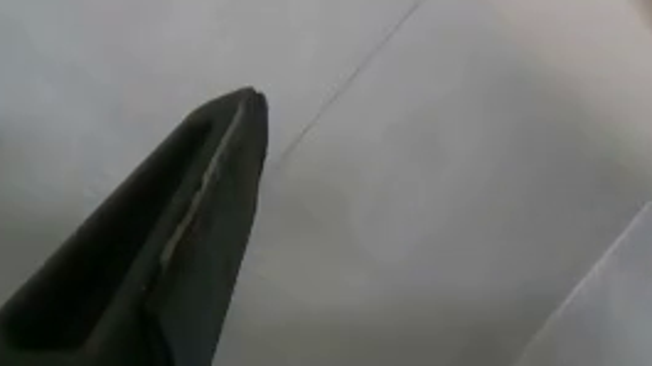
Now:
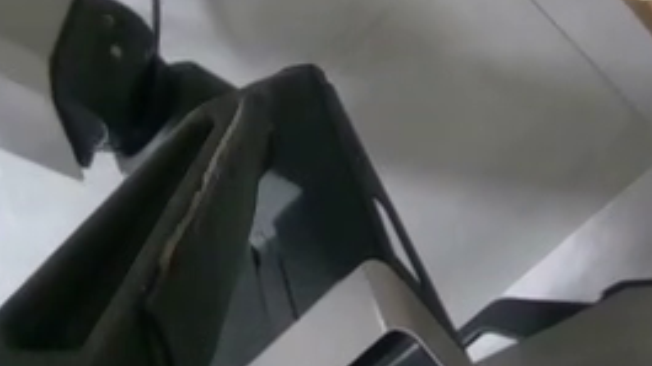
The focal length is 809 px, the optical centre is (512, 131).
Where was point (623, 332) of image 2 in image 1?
out of view
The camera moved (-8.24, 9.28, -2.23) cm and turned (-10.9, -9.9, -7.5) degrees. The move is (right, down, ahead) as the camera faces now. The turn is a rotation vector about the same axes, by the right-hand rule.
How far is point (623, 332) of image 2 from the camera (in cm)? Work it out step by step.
Same point in image 1: out of view, so can't triangulate
Estimated depth ~ 63.5 cm
